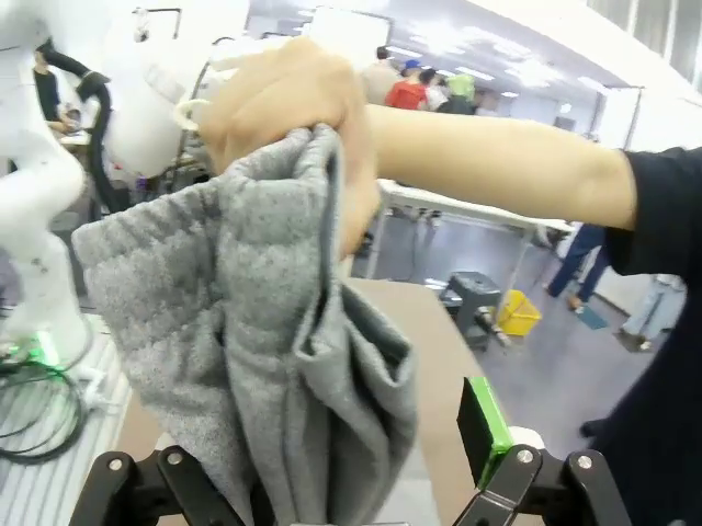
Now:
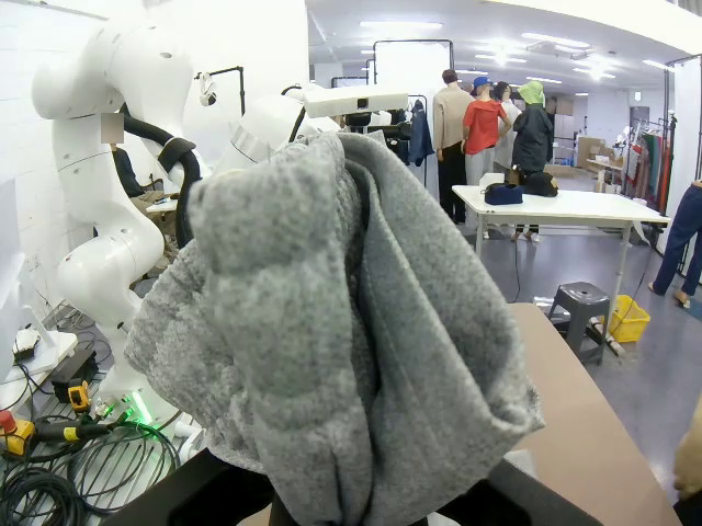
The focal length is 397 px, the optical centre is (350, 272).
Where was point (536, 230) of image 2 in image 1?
[438, 216]
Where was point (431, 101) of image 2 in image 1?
[358, 73]
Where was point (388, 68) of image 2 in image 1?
[323, 33]
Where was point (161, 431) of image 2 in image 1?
[67, 372]
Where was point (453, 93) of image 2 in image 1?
[382, 70]
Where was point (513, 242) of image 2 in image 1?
[414, 223]
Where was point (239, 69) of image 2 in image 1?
[178, 10]
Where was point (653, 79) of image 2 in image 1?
[585, 96]
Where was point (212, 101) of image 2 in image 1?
[144, 38]
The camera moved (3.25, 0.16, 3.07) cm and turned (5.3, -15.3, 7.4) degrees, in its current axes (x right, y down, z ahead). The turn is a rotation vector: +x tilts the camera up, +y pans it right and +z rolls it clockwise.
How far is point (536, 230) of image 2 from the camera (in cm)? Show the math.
Match in image 1: (438, 216)
Lens distortion: too large to triangulate
Depth by eye ≈ 388.9 cm
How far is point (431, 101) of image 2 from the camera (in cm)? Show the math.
Match in image 1: (358, 73)
Lens distortion: too large to triangulate
Depth by eye ≈ 391.3 cm
